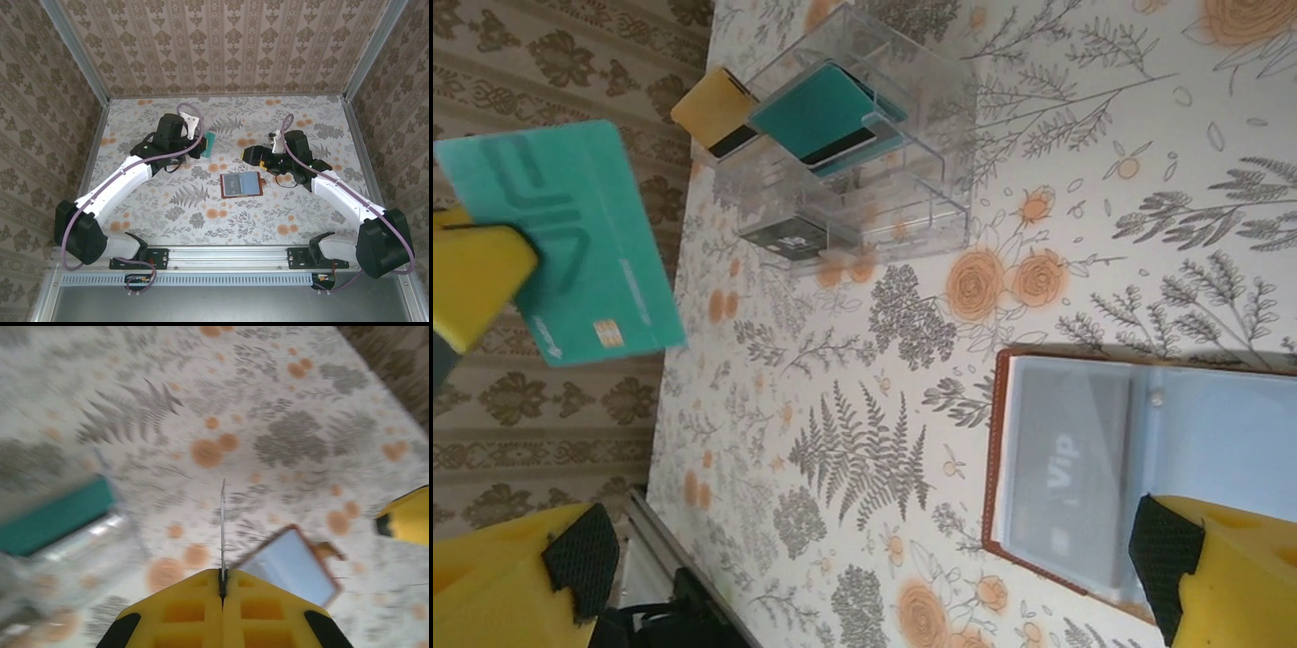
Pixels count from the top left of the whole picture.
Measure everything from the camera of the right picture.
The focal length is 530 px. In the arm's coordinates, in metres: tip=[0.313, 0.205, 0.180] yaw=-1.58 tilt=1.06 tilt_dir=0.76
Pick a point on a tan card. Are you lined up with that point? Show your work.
Tan card: at (714, 108)
Going straight down, the gripper lands at: (1209, 480)
Offset right in the image ≈ -0.227 m
Offset up in the image ≈ 0.238 m
Image right, in the arm's axes = (cos(yaw), sin(yaw)) = (cos(-1.58), sin(-1.58)) = (-0.009, -1.000)
Image up, in the arm's axes = (-sin(yaw), cos(yaw)) = (1.000, -0.009)
Move = offset right * image right + offset up * image up = -0.227 * (-0.009, -1.000) + 0.238 * (1.000, -0.009) = (0.240, 0.225) m
New position = tip + move = (0.313, 0.205) + (0.240, 0.225) = (0.553, 0.430) m
Length of the move = sqrt(0.240^2 + 0.225^2) = 0.329 m
Lined up (within 0.02 m)? 0.329 >= 0.02, so no
